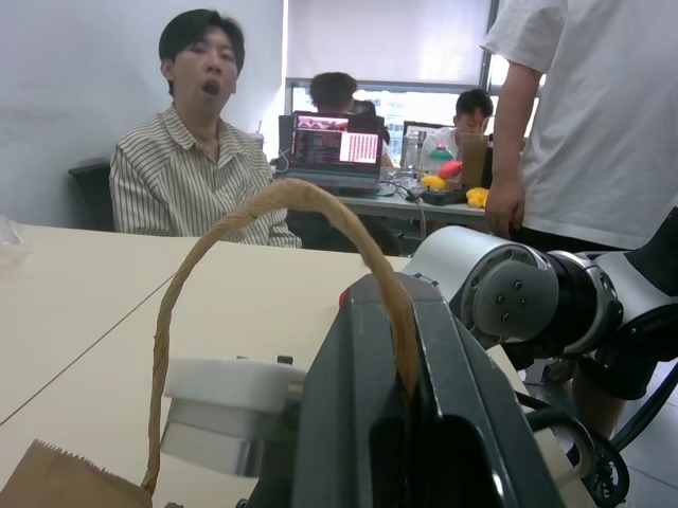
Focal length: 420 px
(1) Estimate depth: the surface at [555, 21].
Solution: Around 32.8 in.
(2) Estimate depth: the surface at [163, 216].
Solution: Around 35.3 in.
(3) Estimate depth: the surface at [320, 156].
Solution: Around 49.3 in.
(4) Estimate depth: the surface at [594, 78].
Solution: Around 32.6 in.
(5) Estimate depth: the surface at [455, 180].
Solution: Around 49.9 in.
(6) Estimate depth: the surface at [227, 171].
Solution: Around 38.5 in.
